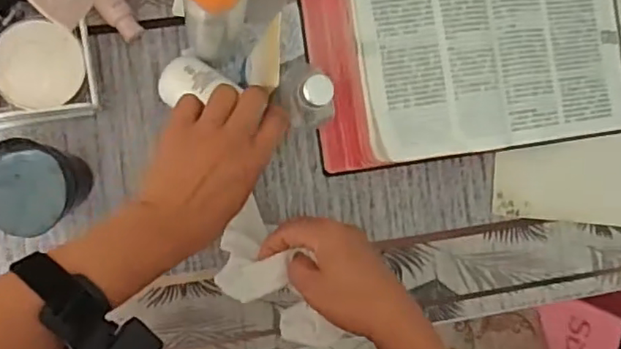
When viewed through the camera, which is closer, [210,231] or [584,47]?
[210,231]

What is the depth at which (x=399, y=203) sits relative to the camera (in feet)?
1.85

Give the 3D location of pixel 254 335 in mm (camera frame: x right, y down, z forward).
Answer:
(-51, 147, 536)

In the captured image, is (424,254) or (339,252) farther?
(424,254)

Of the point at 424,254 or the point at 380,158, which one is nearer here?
the point at 380,158

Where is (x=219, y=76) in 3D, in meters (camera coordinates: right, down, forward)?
(-0.076, -0.082, 0.487)

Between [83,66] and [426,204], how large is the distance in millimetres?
335

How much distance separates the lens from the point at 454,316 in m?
0.57

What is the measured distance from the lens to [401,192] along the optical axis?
0.56 m

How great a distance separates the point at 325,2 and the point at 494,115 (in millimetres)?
188

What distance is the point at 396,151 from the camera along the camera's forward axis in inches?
19.92

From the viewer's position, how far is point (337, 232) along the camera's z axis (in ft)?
1.40

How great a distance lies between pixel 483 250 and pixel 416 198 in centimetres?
8.4

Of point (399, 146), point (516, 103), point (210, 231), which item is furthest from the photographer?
point (516, 103)

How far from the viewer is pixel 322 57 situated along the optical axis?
1.784 feet

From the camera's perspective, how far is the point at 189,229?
399mm

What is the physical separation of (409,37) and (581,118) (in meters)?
0.20

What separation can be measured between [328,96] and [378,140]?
3.73 inches

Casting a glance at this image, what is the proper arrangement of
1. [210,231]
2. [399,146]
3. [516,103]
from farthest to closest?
[516,103] > [399,146] > [210,231]

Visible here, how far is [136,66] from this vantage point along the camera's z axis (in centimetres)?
51.6

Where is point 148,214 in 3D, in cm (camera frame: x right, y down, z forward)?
(-10.8, 2.7, 38.3)

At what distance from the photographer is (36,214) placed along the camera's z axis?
1.432 feet

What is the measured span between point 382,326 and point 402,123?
19.8 centimetres
